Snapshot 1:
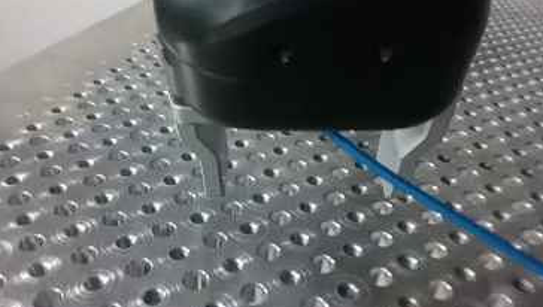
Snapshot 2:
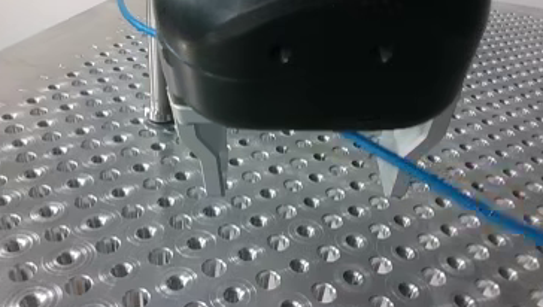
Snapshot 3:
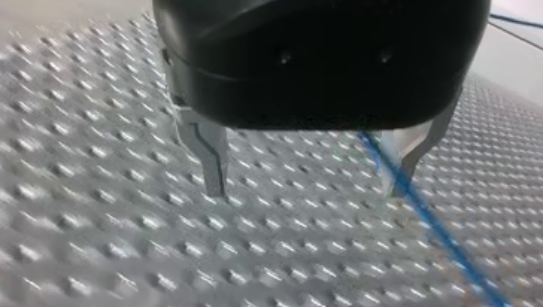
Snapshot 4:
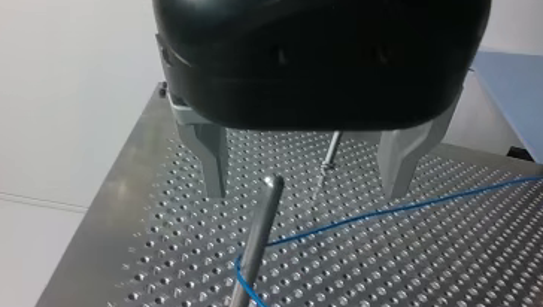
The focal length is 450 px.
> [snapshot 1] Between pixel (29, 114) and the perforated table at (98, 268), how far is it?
123 mm
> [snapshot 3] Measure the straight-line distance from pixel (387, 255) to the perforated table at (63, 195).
149 mm
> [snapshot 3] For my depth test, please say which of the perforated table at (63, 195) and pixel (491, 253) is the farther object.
Pixel (491, 253)
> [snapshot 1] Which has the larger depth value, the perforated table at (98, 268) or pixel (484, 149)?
Pixel (484, 149)
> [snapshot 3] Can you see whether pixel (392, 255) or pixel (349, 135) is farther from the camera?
Pixel (349, 135)
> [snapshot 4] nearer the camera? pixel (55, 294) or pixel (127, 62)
Pixel (55, 294)
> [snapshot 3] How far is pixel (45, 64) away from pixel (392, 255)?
206 mm
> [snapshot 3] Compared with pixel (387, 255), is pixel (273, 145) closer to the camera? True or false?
False
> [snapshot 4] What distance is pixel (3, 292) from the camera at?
1067 mm
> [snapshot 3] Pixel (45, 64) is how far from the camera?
244 mm
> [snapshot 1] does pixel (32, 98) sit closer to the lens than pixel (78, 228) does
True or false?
False
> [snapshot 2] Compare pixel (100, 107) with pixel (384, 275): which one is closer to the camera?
Pixel (384, 275)
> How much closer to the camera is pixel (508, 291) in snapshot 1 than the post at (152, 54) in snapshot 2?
74 mm
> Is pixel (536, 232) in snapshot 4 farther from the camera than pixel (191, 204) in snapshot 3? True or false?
True
